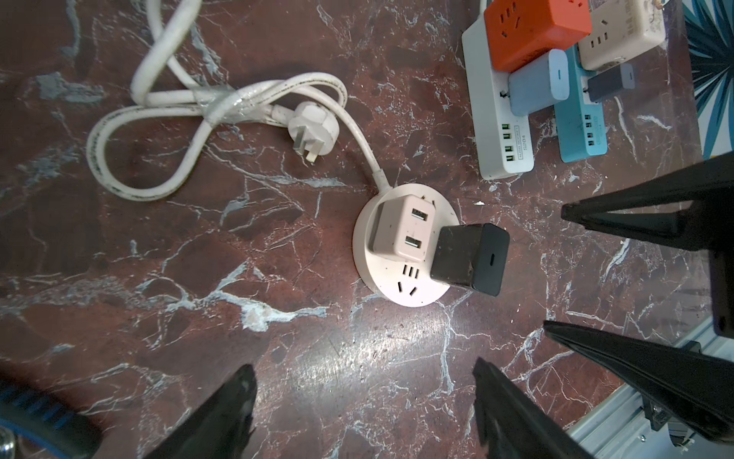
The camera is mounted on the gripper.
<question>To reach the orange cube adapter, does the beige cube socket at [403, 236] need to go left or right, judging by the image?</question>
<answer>right</answer>
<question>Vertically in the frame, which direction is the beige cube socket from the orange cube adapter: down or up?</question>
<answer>down</answer>
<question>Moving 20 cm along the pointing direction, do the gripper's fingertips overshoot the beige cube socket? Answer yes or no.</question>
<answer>Yes.</answer>
